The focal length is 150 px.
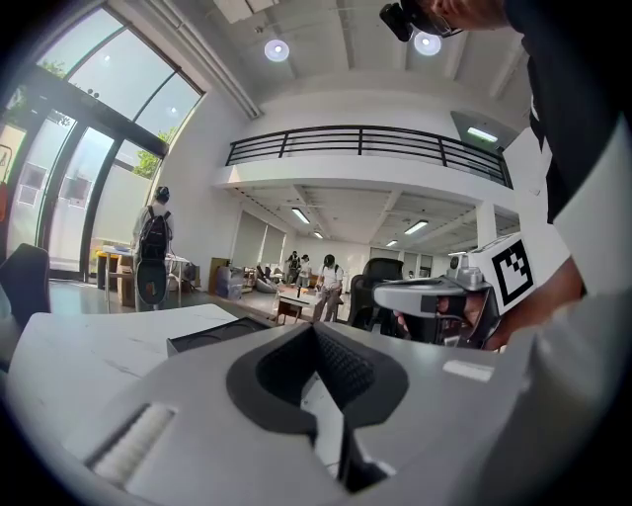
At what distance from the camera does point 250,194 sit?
3.968 m

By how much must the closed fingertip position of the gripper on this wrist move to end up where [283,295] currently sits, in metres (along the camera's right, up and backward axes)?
(-0.446, -0.674, -2.164)

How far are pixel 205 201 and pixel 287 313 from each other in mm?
3066

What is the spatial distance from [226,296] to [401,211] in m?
4.694

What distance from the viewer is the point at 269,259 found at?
6010mm

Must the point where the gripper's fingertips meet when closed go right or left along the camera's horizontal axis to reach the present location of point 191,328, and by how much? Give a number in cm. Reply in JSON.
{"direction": "left", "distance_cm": 41.7}

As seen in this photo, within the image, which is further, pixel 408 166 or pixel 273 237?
pixel 273 237

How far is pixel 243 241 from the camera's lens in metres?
4.477

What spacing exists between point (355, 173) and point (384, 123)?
1.562 meters

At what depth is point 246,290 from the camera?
4449mm

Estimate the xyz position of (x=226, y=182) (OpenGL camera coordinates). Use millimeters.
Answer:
(-1853, 1457, -2842)

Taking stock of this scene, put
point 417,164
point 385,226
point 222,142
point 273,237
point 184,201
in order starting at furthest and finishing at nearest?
point 273,237
point 385,226
point 222,142
point 184,201
point 417,164

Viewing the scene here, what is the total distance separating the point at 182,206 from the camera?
2.420 m

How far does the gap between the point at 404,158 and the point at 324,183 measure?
59.37 inches

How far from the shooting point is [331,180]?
91.31 inches

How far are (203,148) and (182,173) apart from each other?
2.641 feet

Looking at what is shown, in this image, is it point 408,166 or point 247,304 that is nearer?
point 408,166

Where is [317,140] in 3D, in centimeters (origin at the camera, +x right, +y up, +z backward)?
(11.8, 217.3, -260.6)

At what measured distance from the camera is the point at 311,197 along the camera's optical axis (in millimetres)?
3541

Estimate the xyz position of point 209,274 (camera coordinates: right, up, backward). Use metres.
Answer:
(-2.578, -0.641, -3.329)

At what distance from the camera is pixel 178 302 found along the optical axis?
5.681 feet

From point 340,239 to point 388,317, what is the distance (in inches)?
200.64

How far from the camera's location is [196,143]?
232.2 cm

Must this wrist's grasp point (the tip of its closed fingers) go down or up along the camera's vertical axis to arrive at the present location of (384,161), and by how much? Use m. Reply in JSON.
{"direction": "up", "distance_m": 1.424}

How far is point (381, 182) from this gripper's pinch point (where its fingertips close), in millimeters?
2459

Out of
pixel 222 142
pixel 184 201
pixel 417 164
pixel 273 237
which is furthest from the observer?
pixel 273 237

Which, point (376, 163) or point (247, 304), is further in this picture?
point (247, 304)
